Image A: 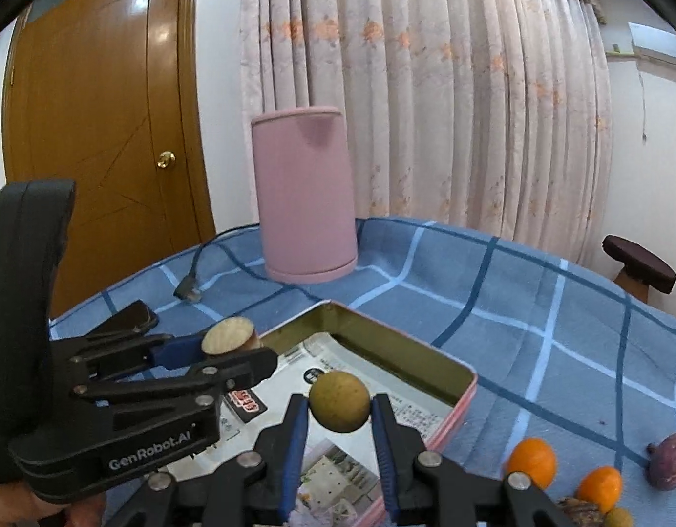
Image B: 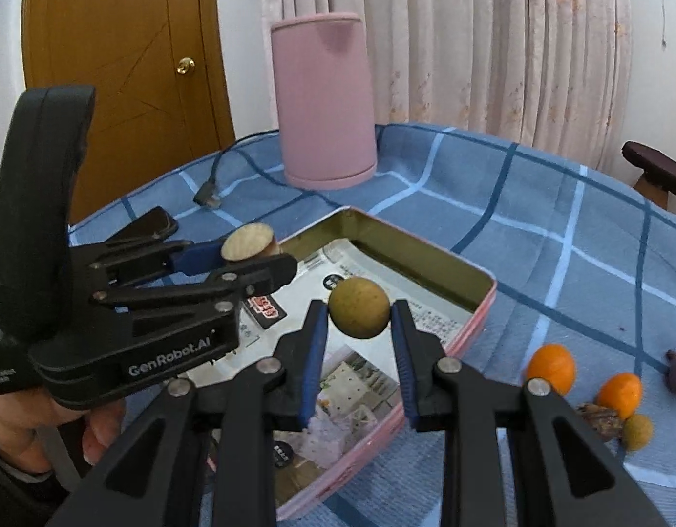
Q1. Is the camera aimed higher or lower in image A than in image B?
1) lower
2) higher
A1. 2) higher

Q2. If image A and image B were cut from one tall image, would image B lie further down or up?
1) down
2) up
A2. 1) down

